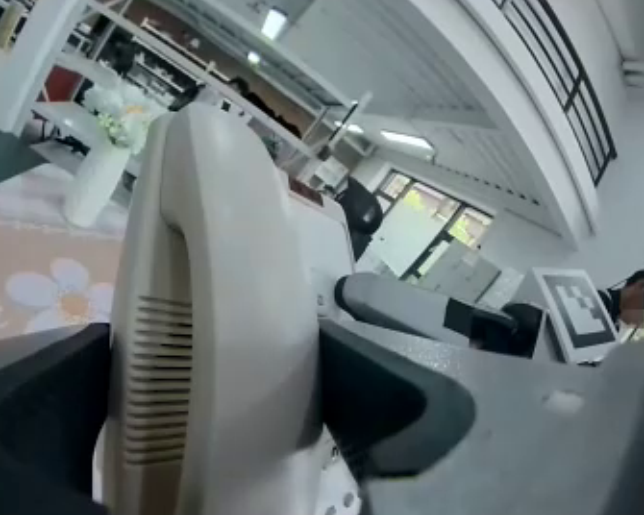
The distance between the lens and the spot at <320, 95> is 205.2 cm.
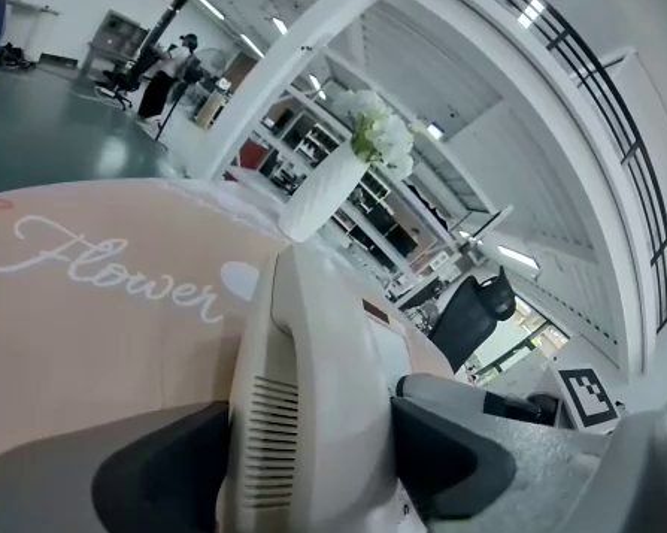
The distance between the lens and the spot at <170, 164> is 179.9 cm.
